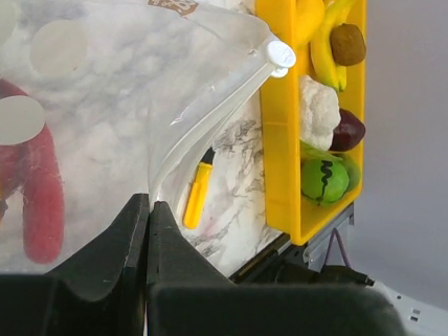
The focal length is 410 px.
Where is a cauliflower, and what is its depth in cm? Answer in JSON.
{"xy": [319, 101], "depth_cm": 56.8}
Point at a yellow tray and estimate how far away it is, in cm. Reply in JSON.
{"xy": [293, 214], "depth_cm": 60.7}
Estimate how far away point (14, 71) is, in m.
0.20
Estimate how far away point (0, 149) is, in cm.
19.1
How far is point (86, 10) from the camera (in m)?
0.21
